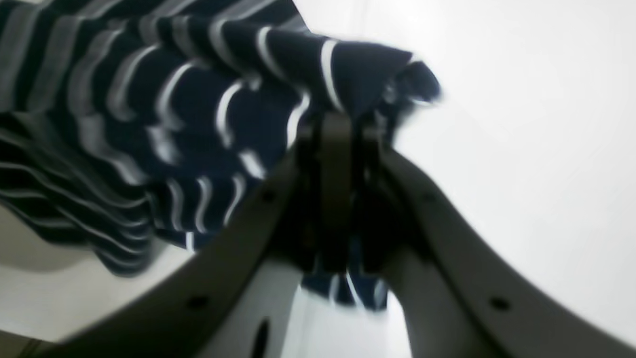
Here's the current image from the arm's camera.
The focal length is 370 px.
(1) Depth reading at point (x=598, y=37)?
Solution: 9.6 inches from the camera.
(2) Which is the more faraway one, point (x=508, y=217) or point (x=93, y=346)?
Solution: Point (x=508, y=217), I'd say.
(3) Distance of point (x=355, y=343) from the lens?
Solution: 12.1 inches.
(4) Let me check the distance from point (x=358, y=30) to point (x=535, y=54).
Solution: They're about 5.0 inches apart.
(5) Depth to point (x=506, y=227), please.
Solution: Maybe 10.9 inches.
